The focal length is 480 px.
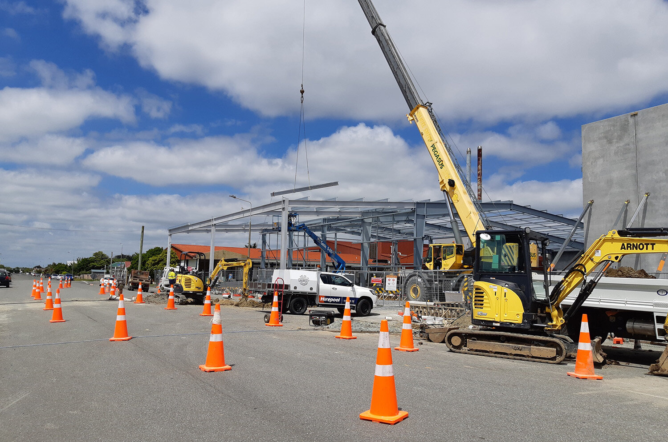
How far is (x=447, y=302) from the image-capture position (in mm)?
17000

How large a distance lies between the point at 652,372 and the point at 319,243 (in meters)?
28.8

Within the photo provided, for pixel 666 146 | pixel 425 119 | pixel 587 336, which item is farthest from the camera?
pixel 425 119

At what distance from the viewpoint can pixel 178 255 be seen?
7500 centimetres

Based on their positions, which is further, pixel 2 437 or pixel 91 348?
pixel 91 348

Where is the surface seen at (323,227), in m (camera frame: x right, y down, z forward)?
(-0.90, 0.54, 39.75)

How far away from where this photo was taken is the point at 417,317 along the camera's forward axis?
604 inches

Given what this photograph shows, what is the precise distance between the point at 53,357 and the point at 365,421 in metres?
6.33

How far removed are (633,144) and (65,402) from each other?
18761 mm

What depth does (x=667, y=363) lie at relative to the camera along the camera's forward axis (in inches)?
321

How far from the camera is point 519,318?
31.7ft

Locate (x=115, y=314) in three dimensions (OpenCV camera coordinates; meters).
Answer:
(-7.74, 3.32, 17.00)

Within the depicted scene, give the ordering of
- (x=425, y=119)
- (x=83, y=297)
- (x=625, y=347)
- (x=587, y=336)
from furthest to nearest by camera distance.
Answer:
(x=83, y=297)
(x=425, y=119)
(x=625, y=347)
(x=587, y=336)

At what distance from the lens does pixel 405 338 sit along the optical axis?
33.5ft

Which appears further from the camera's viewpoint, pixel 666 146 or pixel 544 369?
pixel 666 146

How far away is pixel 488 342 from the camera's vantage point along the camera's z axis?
9914mm

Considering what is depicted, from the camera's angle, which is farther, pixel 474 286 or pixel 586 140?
pixel 586 140

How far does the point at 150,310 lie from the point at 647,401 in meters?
17.4

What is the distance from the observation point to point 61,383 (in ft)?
21.4

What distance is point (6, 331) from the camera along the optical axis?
12.0 m

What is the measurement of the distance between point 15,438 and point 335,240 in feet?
117

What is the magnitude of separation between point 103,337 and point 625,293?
37.1 ft

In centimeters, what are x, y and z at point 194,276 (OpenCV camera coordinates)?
(-718, 285, 2467)
